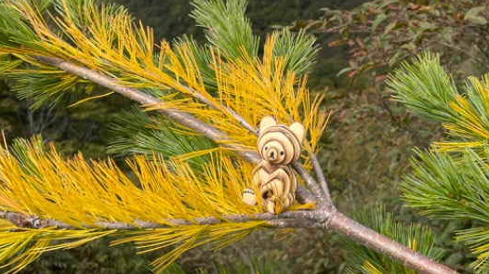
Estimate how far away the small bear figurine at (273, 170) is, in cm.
34.2
